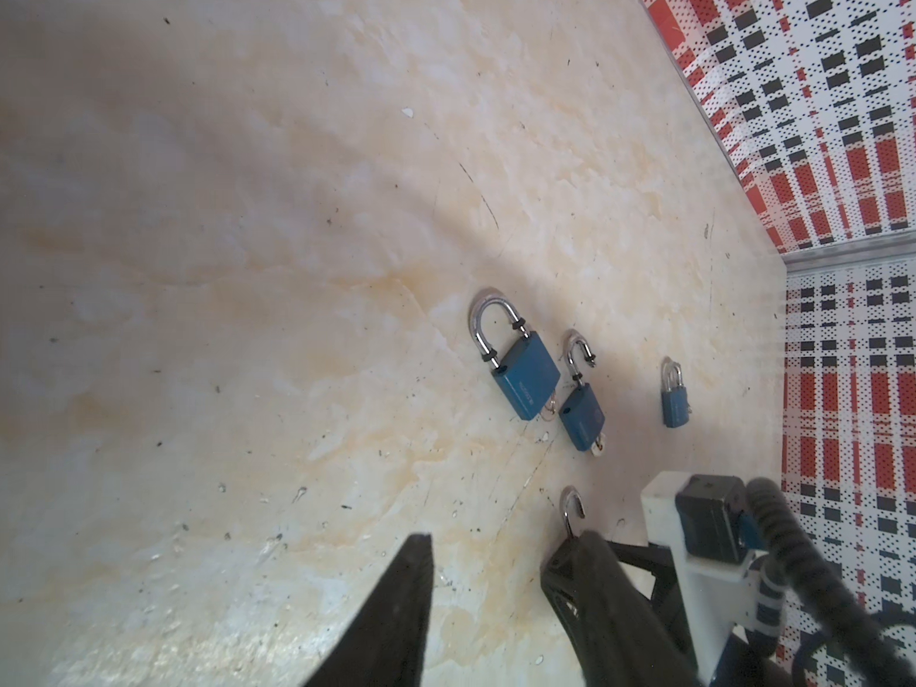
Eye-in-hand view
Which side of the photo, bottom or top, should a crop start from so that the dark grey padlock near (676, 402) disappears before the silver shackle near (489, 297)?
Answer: bottom
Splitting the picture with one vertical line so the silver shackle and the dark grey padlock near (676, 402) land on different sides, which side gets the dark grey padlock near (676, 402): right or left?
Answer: right
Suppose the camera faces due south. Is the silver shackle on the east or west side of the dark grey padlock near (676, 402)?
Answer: east
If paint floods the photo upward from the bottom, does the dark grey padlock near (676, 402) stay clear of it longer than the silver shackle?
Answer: no
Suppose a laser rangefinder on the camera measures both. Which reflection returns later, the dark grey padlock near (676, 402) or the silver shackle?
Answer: the dark grey padlock
